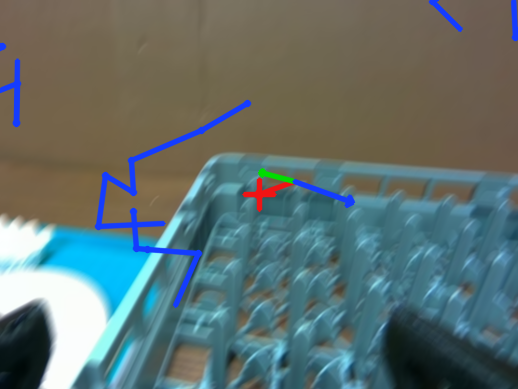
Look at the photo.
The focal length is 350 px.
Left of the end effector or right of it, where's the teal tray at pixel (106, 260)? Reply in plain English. To reach the teal tray at pixel (106, 260), the hand has to go left.
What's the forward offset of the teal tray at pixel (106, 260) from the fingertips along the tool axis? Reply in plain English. Depth-wise, along the approach, the teal tray at pixel (106, 260) lies in front of the fingers by 270 millimetres.
